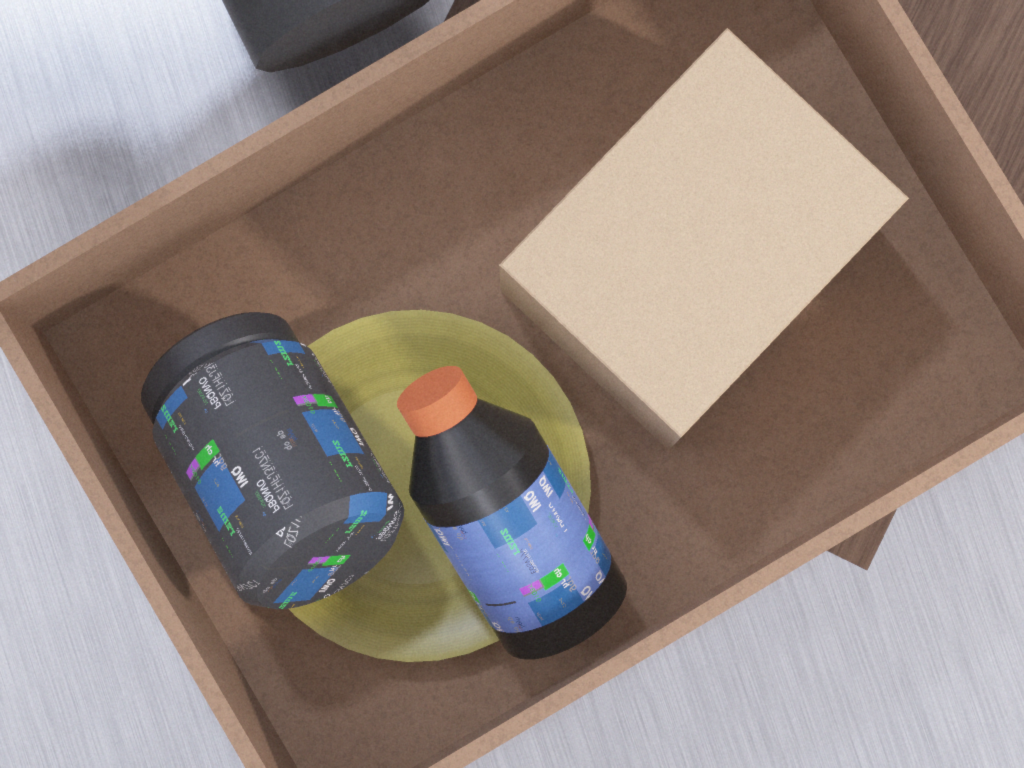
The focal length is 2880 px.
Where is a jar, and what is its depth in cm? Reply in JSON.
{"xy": [270, 461], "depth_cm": 115.3}
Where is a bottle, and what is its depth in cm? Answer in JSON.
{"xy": [507, 518], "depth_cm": 115.8}
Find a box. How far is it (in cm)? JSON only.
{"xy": [698, 238], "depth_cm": 117.0}
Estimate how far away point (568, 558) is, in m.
1.174
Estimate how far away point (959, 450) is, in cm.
114.5
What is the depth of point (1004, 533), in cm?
126.1
